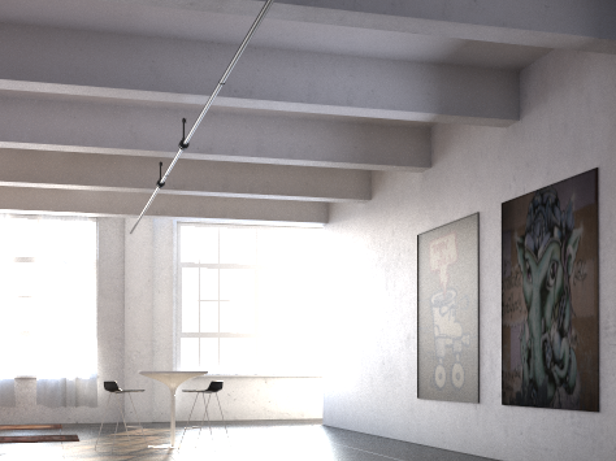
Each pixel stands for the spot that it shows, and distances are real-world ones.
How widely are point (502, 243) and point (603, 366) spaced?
268 centimetres

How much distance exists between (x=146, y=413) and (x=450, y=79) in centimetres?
1203

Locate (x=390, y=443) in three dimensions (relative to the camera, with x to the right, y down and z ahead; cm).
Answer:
(104, 274, 1468)

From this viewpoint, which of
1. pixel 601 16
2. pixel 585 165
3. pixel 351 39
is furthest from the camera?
pixel 351 39

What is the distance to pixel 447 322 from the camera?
534 inches

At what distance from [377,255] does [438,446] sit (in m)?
3.83

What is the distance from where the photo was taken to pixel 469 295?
12838 mm

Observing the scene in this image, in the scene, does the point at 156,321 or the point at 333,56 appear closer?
the point at 333,56

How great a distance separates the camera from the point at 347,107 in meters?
11.3

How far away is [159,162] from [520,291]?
22.6ft

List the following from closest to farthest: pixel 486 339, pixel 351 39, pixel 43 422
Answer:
pixel 351 39
pixel 486 339
pixel 43 422

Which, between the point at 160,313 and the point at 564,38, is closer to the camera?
the point at 564,38

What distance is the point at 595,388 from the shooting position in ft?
31.5

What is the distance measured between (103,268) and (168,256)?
1174 mm

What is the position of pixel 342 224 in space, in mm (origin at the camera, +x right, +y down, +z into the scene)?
(565, -103, 18991)

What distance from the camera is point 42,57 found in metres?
10.7

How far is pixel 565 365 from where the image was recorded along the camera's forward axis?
33.5ft

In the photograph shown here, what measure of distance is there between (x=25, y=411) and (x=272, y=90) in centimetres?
1212

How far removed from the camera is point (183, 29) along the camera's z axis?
10.7 meters

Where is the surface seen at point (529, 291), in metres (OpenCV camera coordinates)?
(2.16, 0.59, 11.14)

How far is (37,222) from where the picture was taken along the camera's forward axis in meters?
21.9

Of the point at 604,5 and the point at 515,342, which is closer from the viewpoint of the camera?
the point at 604,5

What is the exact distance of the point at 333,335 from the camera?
19400mm
